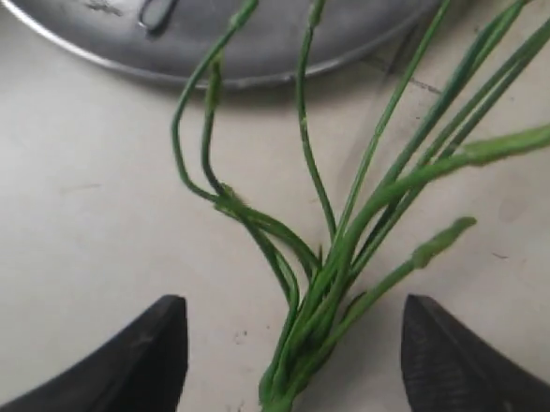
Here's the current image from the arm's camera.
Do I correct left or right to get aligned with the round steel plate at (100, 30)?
Left, no doubt.

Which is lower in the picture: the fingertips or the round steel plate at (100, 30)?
The fingertips are lower in the picture.

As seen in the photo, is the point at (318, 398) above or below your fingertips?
In the photo, the point at (318, 398) is below the fingertips.

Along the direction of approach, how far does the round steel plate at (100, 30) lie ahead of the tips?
13 centimetres from the fingertips.

